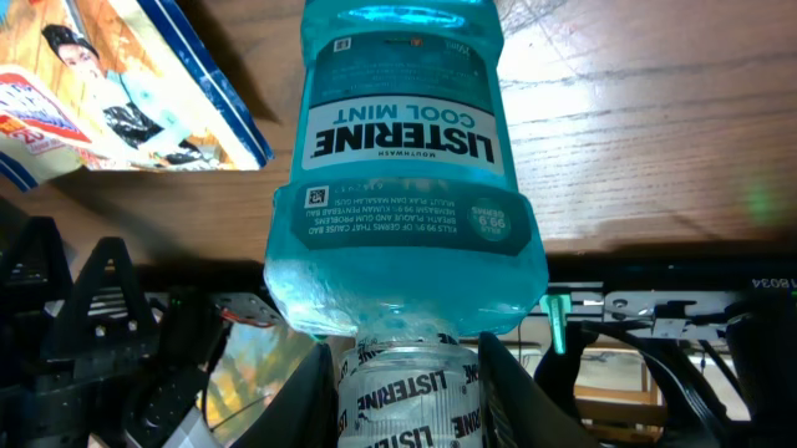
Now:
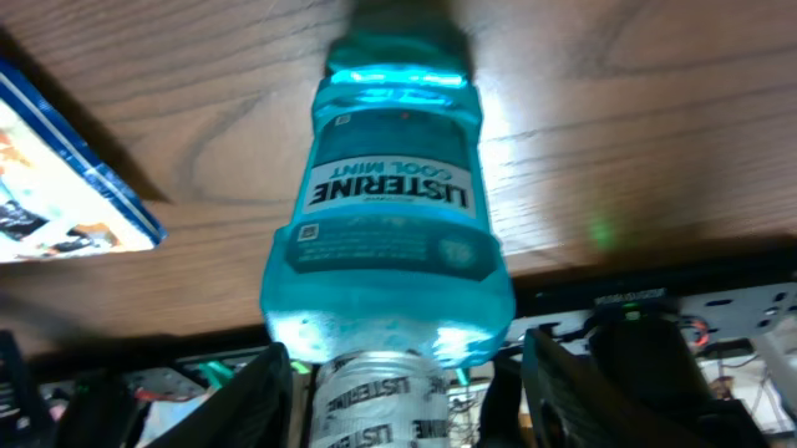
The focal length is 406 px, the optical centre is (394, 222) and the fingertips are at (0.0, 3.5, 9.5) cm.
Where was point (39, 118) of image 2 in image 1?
[160, 11]
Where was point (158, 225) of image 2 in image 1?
[265, 146]
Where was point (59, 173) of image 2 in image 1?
[176, 78]
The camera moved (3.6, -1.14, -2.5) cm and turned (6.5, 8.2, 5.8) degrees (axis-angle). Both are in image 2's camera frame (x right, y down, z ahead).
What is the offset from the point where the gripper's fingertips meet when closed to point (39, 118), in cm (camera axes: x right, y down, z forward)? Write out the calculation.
Same point in image 1: (160, 11)
Lens distortion: small
With the camera's turn undone = (160, 11) rotated by (-6.5, -8.2, -5.8) degrees = (70, 77)
Disparity in y = 77 - 118 = -41 px
Pixels from centre = 77 - 222 = -145 px
Depth = (focal length × move down - pixels from centre × move ahead) / disparity = (406 × (-1.14) - (-145) × (-2.5)) / (-41) = (-462.84 - 362.5) / (-41) = -825.34 / (-41) = 20.1 cm
Right of the camera ≈ -17.9 cm
Down from the camera ≈ -5.2 cm
From the fingertips = (right, down, depth) - fingertips = (-17.9, -5.2, 20.1) - (0.0, 3.5, 9.5) = (-17.9, -8.7, 10.6) cm
Between the fingers? no
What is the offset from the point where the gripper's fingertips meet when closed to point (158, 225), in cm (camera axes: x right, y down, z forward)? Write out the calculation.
Same point in image 1: (265, 146)
Lens distortion: small
With the camera's turn undone = (265, 146) rotated by (-6.5, -8.2, -5.8) degrees = (195, 207)
Disparity in x = 195 - 158 = 37 px
Pixels from centre = 195 - 394 = -199 px
Depth = (focal length × move right - pixels from centre × move ahead) / disparity = (406 × 3.6 - (-199) × (-2.5)) / 37 = (1461.6 - 497.5) / 37 = 964.1 / 37 = 26.1 cm
Right of the camera ≈ -15.4 cm
Down from the camera ≈ 0.2 cm
From the fingertips = (right, down, depth) - fingertips = (-15.4, 0.2, 26.1) - (0.0, 3.5, 9.5) = (-15.4, -3.3, 16.6) cm
Between the fingers? no
